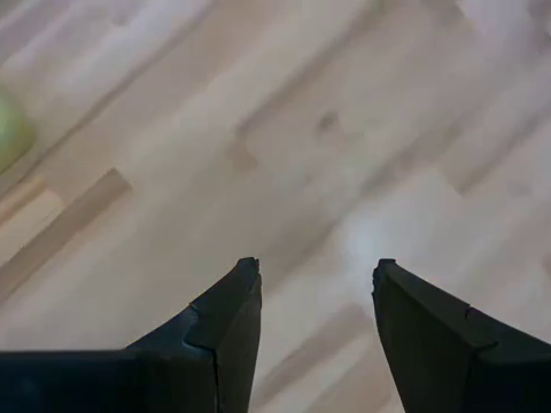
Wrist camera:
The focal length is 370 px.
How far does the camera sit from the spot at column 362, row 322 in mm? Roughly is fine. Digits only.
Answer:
315
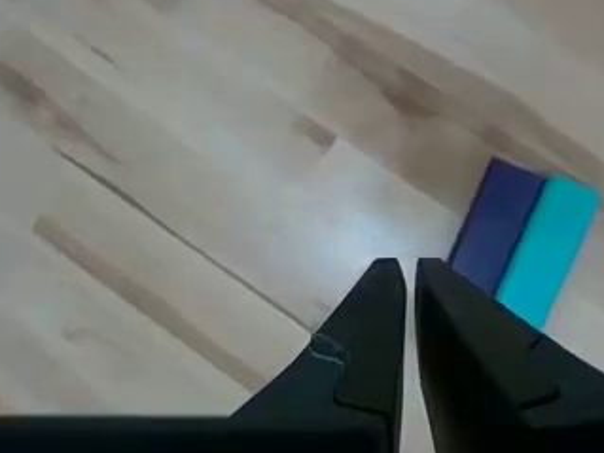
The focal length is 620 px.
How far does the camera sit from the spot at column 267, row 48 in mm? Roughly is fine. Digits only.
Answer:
295
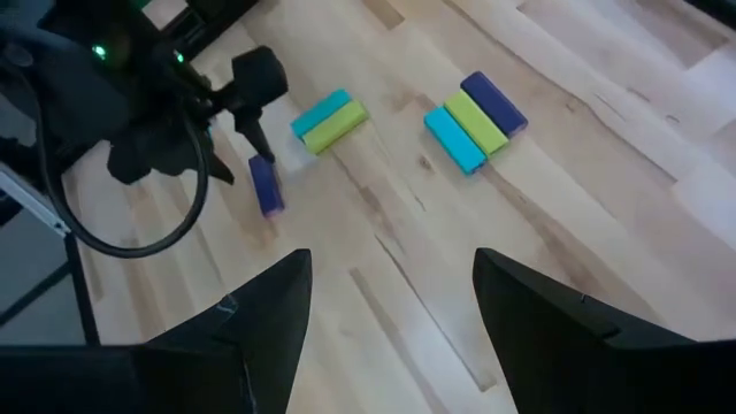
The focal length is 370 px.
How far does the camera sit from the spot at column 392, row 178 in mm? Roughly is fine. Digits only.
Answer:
390
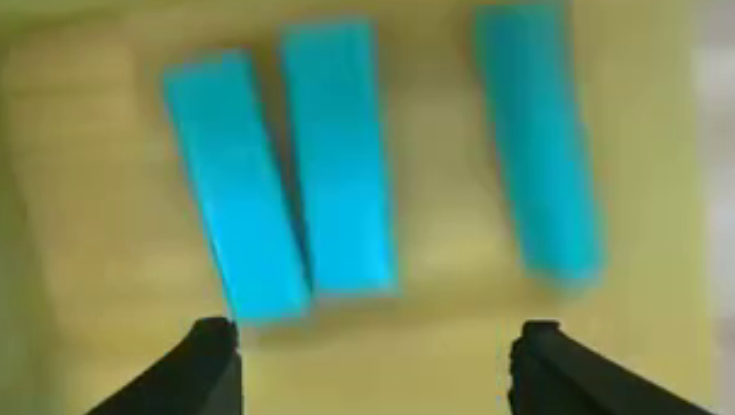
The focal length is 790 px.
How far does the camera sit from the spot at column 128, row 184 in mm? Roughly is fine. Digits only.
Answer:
237
